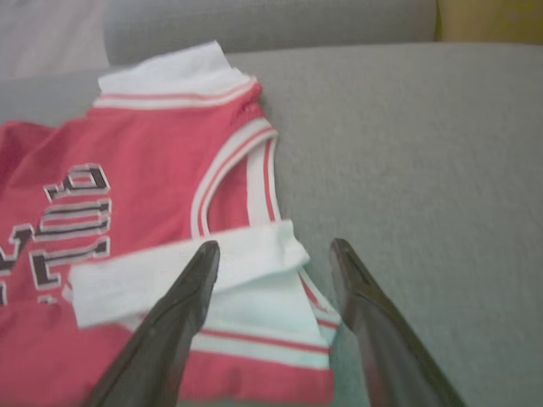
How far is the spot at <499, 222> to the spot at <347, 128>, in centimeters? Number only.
13.0
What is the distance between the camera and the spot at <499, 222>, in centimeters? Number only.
18.7
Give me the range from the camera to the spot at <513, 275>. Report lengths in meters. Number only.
0.170
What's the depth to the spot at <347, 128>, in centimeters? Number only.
23.9
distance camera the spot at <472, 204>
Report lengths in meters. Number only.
0.195
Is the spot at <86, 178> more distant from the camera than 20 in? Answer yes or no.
No
